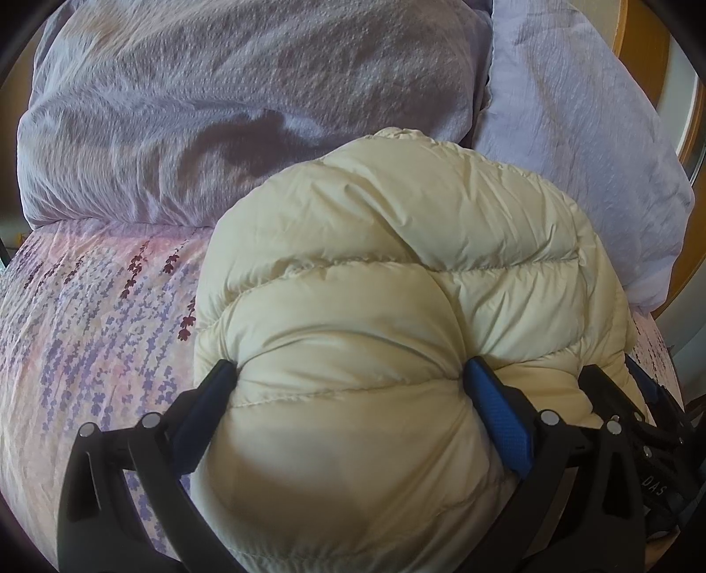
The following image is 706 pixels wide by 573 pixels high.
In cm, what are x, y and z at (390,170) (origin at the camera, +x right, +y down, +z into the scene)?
(1.5, -4.4, 9.4)

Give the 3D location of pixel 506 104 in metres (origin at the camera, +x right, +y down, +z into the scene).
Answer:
(0.128, -0.152, 0.158)

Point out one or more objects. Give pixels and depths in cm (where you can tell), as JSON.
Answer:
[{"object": "bed", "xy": [88, 331]}, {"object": "lilac pillows", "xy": [242, 110], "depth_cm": 15.2}]

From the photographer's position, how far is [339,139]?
17.8cm

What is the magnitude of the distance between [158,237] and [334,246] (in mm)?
203

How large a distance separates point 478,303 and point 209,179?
194 millimetres

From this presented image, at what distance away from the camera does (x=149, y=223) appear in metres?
0.20

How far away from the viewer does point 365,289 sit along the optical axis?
3.36 inches

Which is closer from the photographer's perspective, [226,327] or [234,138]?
[226,327]

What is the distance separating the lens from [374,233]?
0.292 ft

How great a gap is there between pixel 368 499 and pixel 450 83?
24.8cm

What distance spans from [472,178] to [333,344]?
0.279 feet

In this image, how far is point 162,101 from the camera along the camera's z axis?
12.7 cm

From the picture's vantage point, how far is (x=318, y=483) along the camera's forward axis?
0.205 feet

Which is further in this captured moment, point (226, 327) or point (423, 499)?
point (226, 327)

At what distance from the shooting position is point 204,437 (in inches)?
2.80

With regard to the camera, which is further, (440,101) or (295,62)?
(440,101)

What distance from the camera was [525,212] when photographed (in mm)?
95
